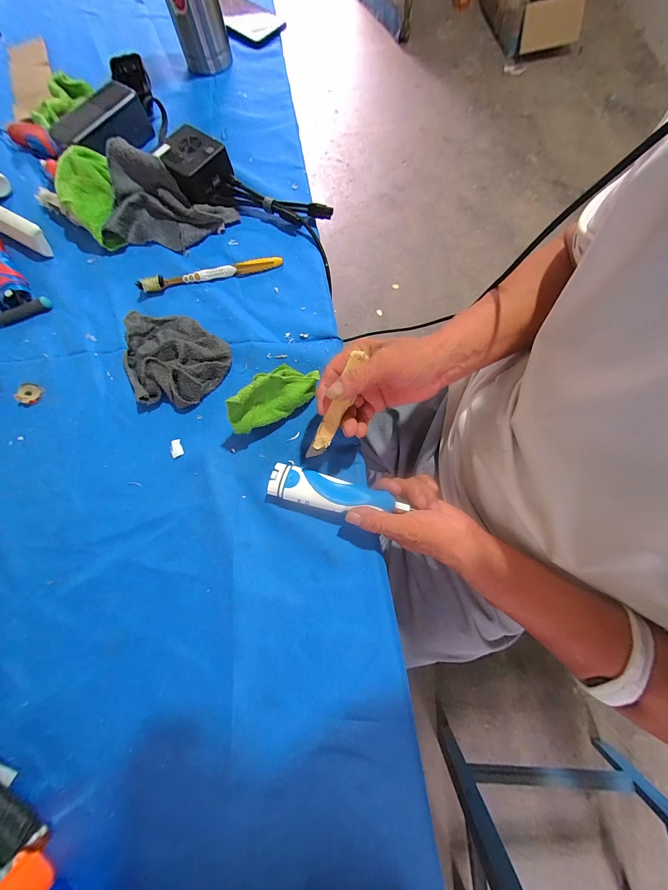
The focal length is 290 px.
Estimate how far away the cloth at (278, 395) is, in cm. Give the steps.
Edge pixels: (227, 414), (319, 378)
Actual size parallel to the image plane ≈ 10.7 cm
Apparent size = √((319 − 227)² + (414 − 378)²) = 99 px
Depth = focal length × actual size ÷ apparent size = 290 × 10.7 ÷ 99 = 31.3 cm
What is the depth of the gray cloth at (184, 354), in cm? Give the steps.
Edge pixels: (123, 360), (232, 360)
Actual size parallel to the image plane ≈ 13.1 cm
Apparent size = 232 − 123 = 109 px
Depth = focal length × actual size ÷ apparent size = 290 × 13.1 ÷ 109 = 34.9 cm
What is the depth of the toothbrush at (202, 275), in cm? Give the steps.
Edge pixels: (138, 287), (283, 261)
Actual size parallel to the image plane ≈ 19.5 cm
Apparent size = √((283 − 138)² + (287 − 261)²) = 147 px
Depth = focal length × actual size ÷ apparent size = 290 × 19.5 ÷ 147 = 38.5 cm
